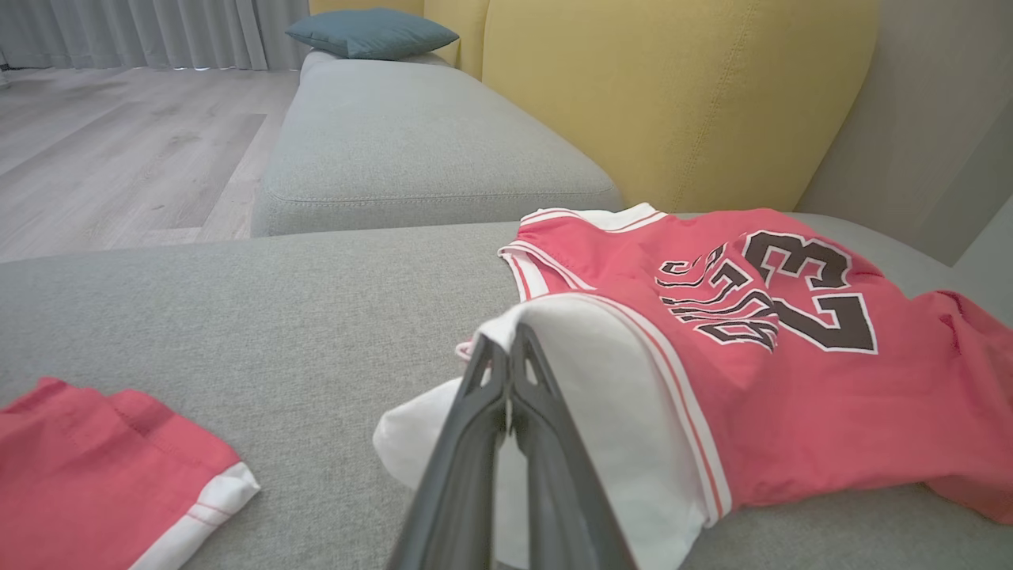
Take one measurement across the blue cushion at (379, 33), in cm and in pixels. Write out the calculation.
Real span ≈ 64.8 cm
Edge pixels: (288, 29), (458, 37)
Apparent span = √((458 − 288)² + (37 − 29)²) = 170 px
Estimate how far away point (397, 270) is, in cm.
29.8
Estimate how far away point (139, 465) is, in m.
0.156
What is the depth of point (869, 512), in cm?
17.8
